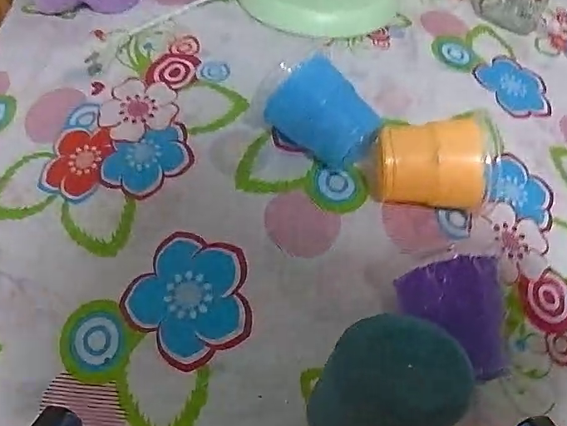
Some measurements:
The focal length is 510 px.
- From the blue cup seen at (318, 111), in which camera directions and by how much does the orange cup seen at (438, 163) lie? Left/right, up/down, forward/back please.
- right: 3.2 inches, down: 1.6 inches, back: 0.7 inches
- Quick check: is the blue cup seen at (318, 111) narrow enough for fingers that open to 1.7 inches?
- no
